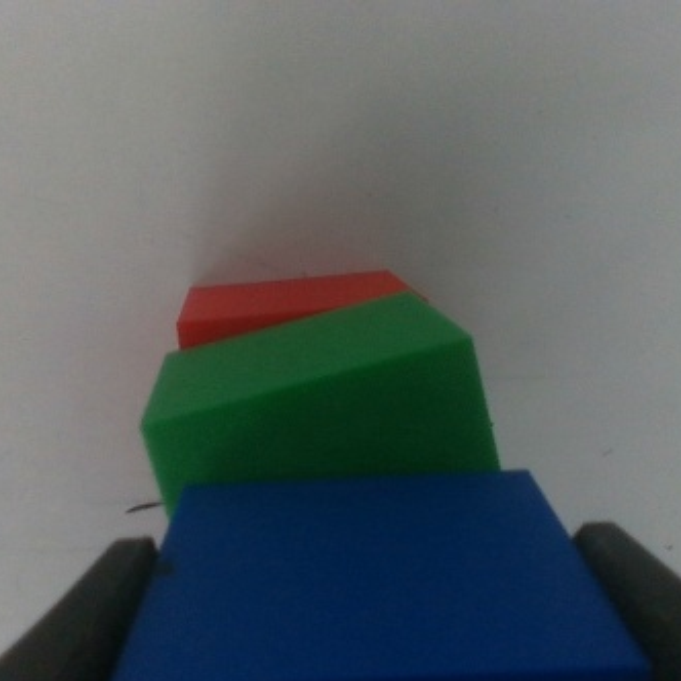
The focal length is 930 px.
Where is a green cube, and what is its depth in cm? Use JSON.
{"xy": [314, 411], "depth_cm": 13.1}
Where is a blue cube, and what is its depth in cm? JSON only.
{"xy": [378, 595], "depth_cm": 9.8}
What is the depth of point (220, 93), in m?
0.212
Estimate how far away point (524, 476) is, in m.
0.134
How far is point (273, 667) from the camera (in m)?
0.085
